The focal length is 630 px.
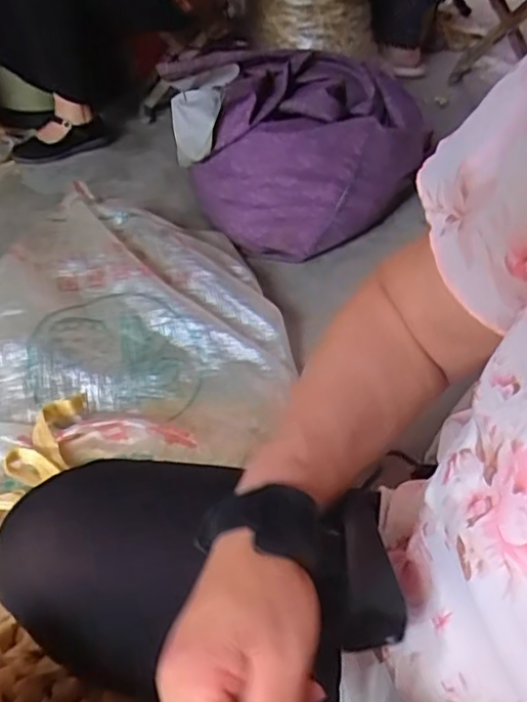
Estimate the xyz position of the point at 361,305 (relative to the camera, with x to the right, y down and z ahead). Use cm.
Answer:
(6.3, -2.9, 40.3)

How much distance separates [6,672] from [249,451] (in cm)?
38.9

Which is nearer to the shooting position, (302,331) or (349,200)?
(302,331)

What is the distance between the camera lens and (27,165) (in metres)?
1.49

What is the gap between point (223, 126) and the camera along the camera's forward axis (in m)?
1.28

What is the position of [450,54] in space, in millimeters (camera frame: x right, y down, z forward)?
(700, -1106, 2344)

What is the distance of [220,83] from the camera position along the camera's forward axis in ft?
4.42

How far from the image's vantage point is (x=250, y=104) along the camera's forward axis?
4.251 ft

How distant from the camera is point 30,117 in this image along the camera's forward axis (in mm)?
1586

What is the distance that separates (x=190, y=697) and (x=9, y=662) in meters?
0.31

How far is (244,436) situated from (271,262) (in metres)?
0.54

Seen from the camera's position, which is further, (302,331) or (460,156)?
(302,331)

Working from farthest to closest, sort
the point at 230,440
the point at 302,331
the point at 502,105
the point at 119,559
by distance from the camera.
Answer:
the point at 302,331 > the point at 230,440 > the point at 119,559 > the point at 502,105

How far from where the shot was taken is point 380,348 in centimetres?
37.9

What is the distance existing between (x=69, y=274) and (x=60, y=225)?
0.424 ft

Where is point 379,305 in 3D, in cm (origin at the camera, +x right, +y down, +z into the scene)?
(7.3, -2.9, 39.6)

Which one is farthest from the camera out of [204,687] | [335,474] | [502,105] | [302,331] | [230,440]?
[302,331]

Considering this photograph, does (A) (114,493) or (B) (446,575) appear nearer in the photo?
(B) (446,575)

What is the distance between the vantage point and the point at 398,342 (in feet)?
1.25

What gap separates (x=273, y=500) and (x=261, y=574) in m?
0.04

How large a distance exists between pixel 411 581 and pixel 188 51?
159.0cm

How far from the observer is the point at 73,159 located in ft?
4.95

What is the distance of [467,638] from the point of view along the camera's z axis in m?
0.28
